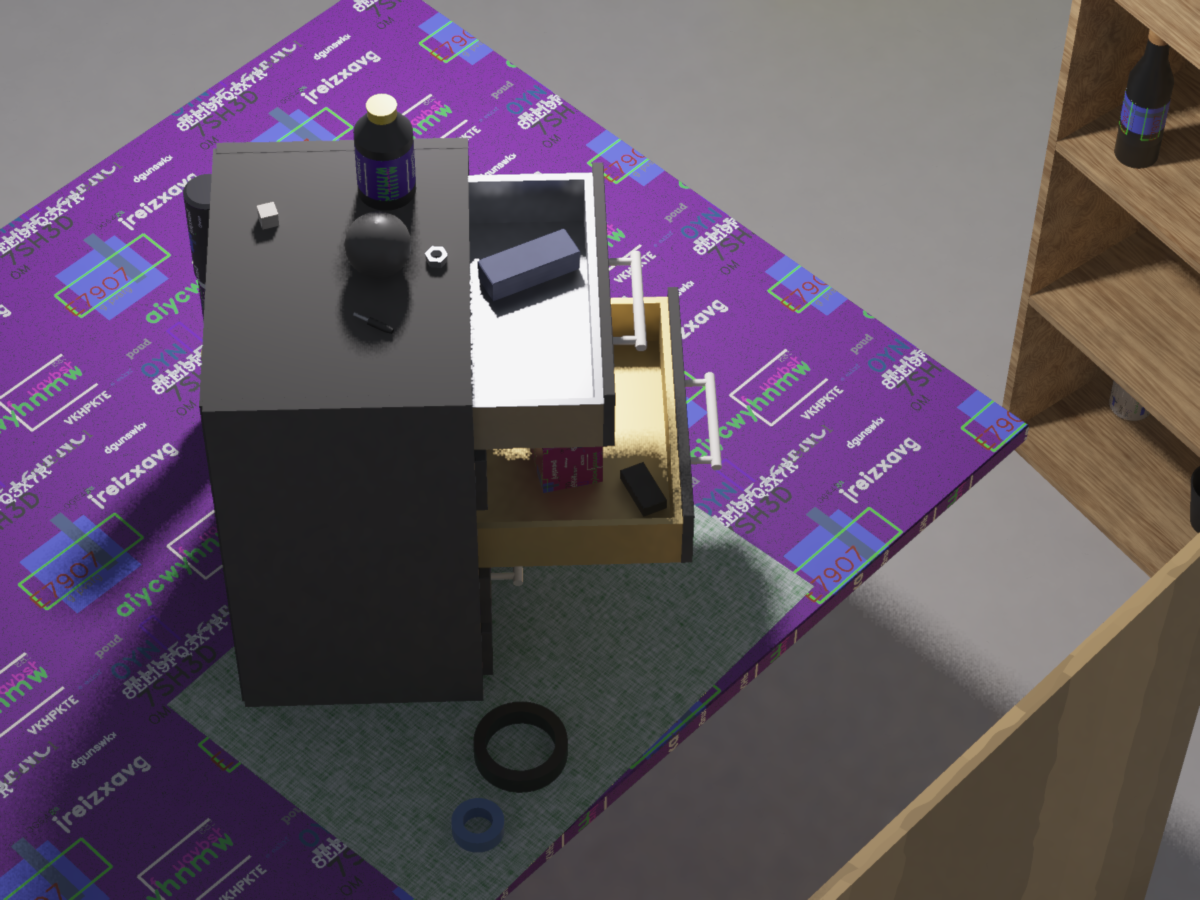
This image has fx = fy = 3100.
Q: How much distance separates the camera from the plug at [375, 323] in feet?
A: ~10.1 feet
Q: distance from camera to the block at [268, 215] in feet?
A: ~10.3 feet
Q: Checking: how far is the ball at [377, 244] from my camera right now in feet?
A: ~10.1 feet
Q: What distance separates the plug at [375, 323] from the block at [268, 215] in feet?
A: ~0.6 feet
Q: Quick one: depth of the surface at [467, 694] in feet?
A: ~11.2 feet
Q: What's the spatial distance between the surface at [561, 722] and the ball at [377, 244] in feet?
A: ~2.0 feet
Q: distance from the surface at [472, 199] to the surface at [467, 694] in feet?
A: ~1.8 feet
